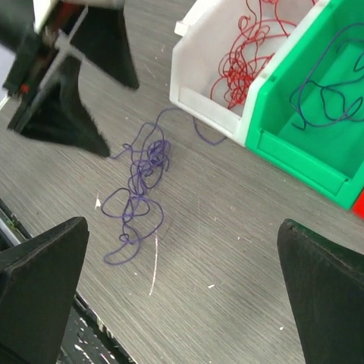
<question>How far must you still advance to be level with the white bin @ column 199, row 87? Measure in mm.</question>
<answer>Approximately 278 millimetres.</answer>
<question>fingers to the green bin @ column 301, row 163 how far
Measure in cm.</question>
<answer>19.6 centimetres in a straight line.</answer>
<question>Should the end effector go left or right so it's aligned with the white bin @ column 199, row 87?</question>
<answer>For the white bin @ column 199, row 87, it's right.</answer>
